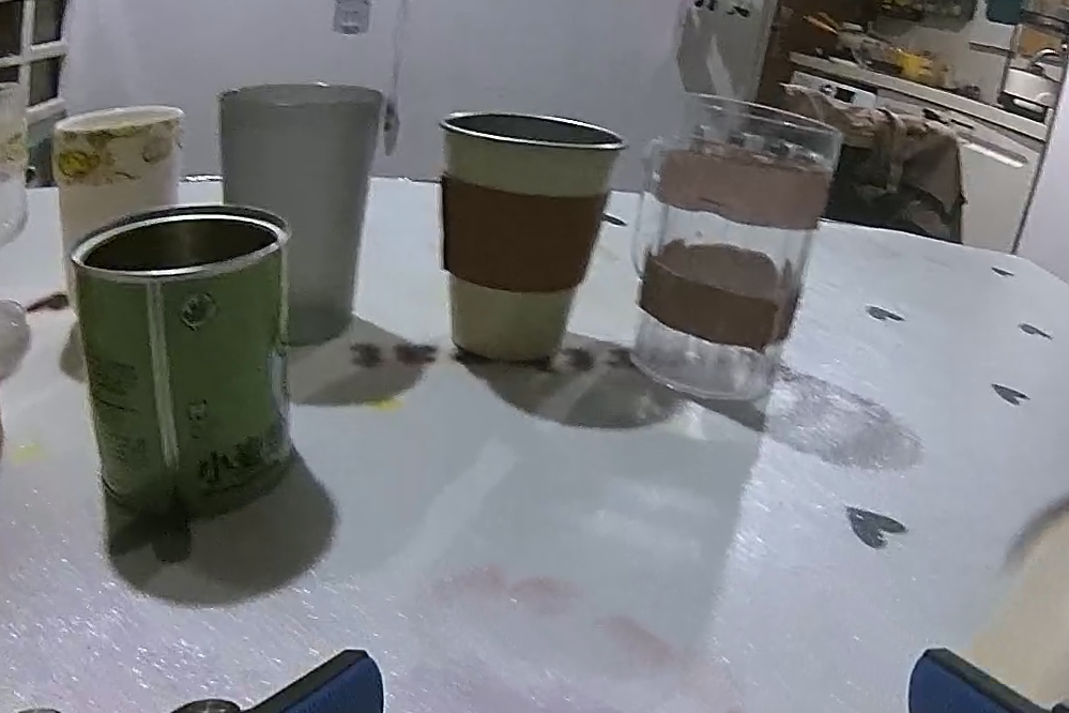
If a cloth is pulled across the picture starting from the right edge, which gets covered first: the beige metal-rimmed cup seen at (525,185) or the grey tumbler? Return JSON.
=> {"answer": "the beige metal-rimmed cup"}
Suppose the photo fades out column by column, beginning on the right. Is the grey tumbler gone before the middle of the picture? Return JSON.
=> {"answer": "no"}
